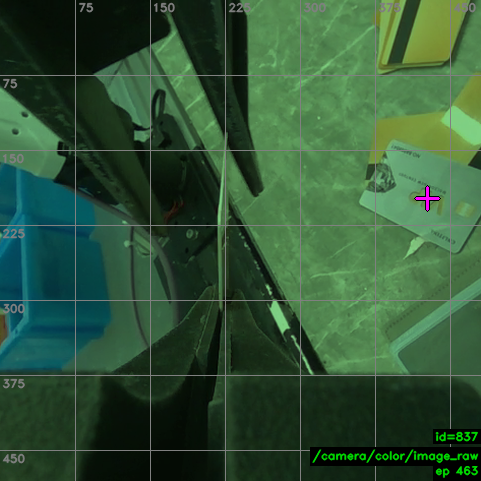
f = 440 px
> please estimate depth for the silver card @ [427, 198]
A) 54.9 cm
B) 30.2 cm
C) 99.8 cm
B
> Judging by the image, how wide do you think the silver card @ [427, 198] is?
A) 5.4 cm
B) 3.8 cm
A
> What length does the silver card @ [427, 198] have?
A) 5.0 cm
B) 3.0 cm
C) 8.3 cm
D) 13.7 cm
C
